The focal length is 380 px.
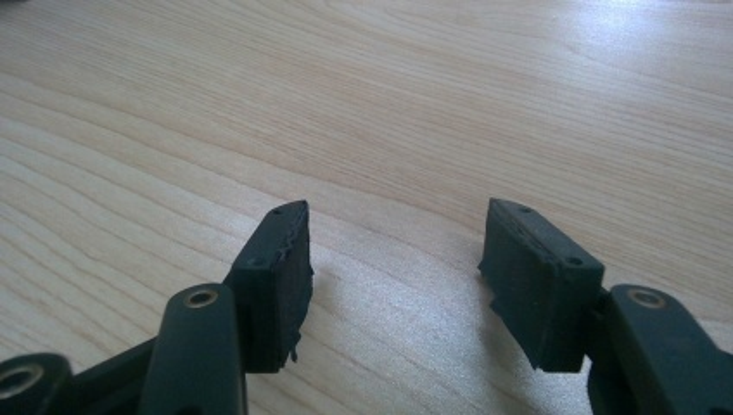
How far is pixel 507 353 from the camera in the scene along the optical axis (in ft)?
0.32

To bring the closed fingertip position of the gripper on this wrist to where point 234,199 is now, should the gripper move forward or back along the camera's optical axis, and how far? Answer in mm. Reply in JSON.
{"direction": "forward", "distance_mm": 18}

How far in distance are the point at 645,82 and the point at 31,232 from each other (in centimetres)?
23.1

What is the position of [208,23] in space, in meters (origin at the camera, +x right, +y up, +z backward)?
(-0.081, 0.096, -0.192)

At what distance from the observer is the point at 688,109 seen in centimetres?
13.2

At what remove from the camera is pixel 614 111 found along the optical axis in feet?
0.44

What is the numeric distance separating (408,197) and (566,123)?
64 millimetres

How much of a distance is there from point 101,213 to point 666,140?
0.651 ft

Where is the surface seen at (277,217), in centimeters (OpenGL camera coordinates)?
(-2.0, -0.2, -8.6)

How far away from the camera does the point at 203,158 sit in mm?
143

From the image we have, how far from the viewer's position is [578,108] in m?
0.14

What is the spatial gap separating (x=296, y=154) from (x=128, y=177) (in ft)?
0.21

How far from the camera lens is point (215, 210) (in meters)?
0.13

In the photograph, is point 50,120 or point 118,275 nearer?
point 118,275

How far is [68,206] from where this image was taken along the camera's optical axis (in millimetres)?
137

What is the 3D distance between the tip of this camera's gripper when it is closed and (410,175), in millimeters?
26

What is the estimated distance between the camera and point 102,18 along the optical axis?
20.7cm

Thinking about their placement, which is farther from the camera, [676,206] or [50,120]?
[50,120]

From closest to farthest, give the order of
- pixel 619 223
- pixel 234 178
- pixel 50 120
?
1. pixel 619 223
2. pixel 234 178
3. pixel 50 120

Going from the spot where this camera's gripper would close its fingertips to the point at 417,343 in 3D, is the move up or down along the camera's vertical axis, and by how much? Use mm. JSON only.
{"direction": "down", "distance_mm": 28}

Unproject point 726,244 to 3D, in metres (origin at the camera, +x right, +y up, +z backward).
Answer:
(0.102, -0.010, -0.106)

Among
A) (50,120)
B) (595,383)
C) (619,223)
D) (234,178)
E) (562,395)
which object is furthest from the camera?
(50,120)

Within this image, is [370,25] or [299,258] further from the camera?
[370,25]

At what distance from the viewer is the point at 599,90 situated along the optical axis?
14.0 cm

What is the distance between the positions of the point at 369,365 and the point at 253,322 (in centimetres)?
4.2

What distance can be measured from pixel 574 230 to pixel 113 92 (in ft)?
0.64

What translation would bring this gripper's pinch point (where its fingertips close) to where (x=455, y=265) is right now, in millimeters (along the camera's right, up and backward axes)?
(18, -8, 2)
